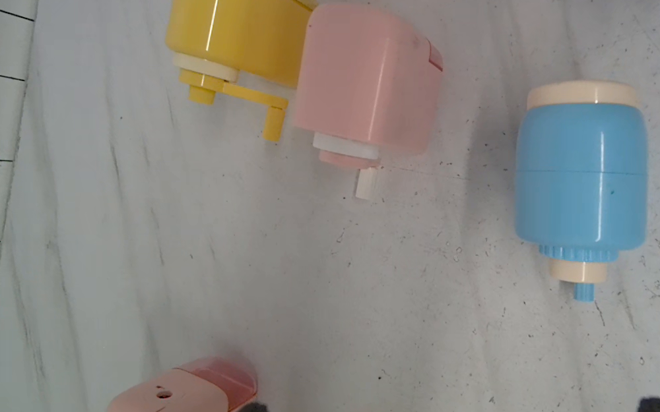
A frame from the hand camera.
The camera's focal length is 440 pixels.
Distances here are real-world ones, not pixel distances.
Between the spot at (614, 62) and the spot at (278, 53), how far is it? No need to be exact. roughly 20 cm
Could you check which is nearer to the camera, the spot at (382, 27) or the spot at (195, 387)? That would be the spot at (382, 27).
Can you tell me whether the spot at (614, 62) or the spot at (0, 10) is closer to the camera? I'd say the spot at (614, 62).
